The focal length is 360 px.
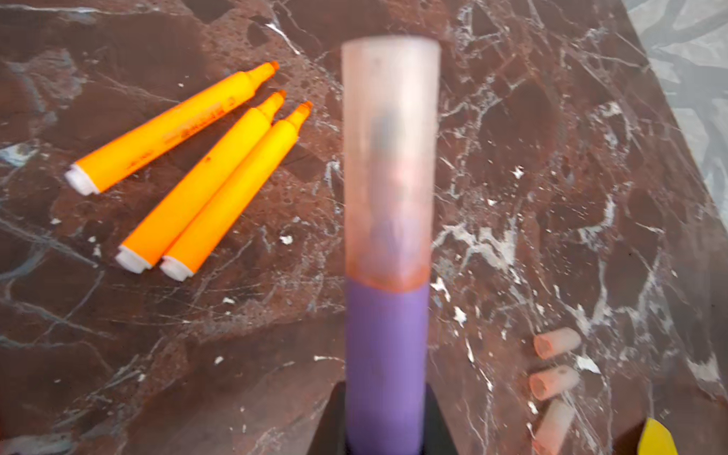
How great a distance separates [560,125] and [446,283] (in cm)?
23.7

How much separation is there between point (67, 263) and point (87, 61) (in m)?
0.097

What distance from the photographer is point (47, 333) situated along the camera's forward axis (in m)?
0.159

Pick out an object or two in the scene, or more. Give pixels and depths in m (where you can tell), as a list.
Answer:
- purple pen (387, 367): 0.063 m
- translucent pinkish-tan cap (390, 157)

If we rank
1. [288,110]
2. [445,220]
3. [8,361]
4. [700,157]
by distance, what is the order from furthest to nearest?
[700,157] → [445,220] → [288,110] → [8,361]

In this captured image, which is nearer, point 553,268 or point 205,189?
point 205,189

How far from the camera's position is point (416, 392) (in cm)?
6.7

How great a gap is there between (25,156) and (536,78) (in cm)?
41.0

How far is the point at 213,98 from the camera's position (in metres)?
0.197

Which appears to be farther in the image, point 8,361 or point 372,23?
point 372,23

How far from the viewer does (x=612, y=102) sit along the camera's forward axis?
1.423ft

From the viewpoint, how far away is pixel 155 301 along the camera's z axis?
0.177 metres

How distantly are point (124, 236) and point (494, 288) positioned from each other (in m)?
0.232

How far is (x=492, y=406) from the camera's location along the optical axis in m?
0.242

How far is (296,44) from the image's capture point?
0.804 ft

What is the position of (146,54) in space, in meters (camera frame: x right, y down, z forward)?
(-0.120, -0.091, 0.201)

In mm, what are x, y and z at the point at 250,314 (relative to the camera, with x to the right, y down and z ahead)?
(-57, 41, 193)

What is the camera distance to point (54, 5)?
0.614ft
